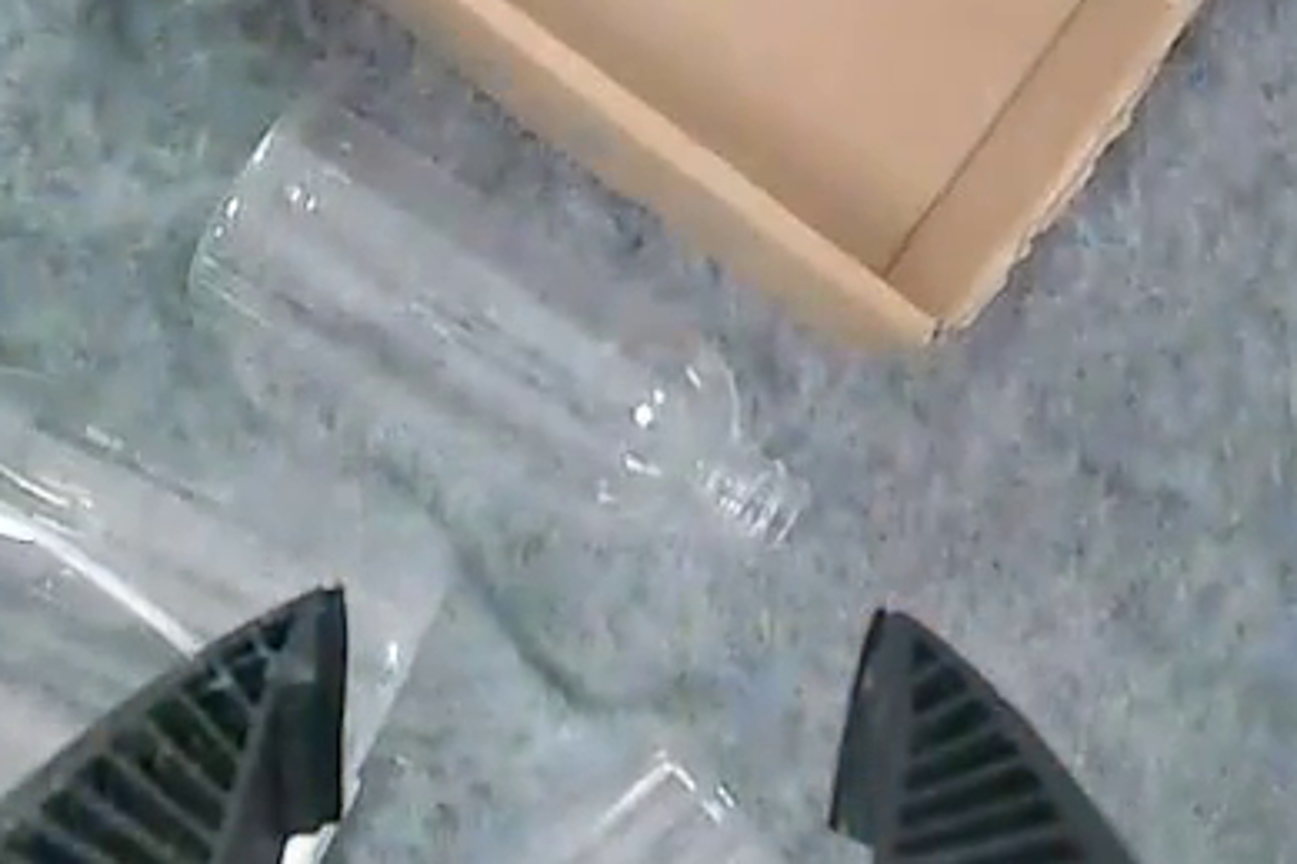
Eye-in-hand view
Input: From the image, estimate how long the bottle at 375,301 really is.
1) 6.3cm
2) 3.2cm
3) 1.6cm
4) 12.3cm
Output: 4) 12.3cm
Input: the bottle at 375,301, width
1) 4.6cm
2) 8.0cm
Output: 1) 4.6cm
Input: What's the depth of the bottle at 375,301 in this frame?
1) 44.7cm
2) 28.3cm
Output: 2) 28.3cm
